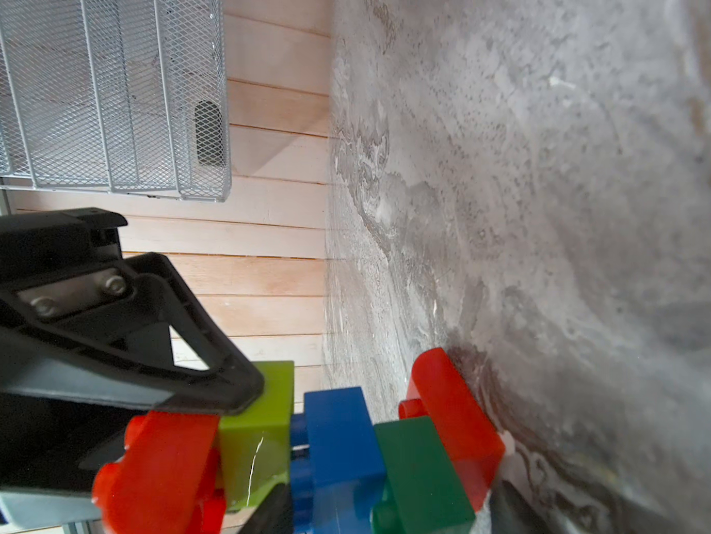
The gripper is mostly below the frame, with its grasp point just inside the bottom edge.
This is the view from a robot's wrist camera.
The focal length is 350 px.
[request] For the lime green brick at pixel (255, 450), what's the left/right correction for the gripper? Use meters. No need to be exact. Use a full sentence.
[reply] I need to move sideways to line up with the lime green brick at pixel (255, 450), and the move is 0.04 m left.
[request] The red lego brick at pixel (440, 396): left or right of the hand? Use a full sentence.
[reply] To grasp the red lego brick at pixel (440, 396), the jaws have to slide right.
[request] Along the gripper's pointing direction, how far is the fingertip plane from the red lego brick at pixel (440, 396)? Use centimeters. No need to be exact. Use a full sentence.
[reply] The approach-axis offset between the TCP and the red lego brick at pixel (440, 396) is 3 cm.
